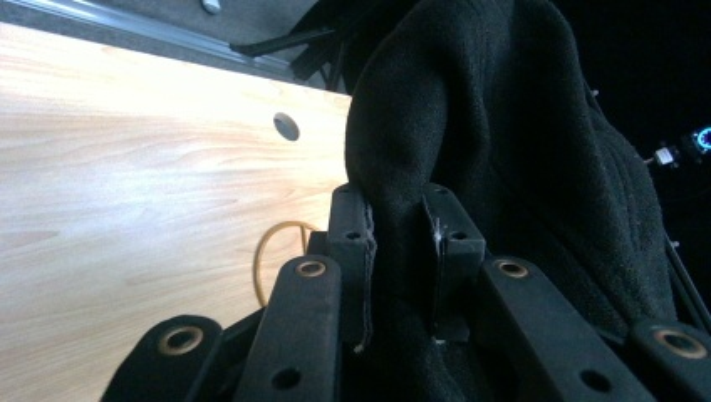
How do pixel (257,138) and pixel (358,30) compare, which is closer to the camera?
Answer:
Pixel (257,138)
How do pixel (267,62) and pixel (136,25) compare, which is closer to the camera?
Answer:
Pixel (136,25)
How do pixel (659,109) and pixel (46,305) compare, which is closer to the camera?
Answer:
Pixel (46,305)
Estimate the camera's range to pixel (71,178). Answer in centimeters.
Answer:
31.0 cm
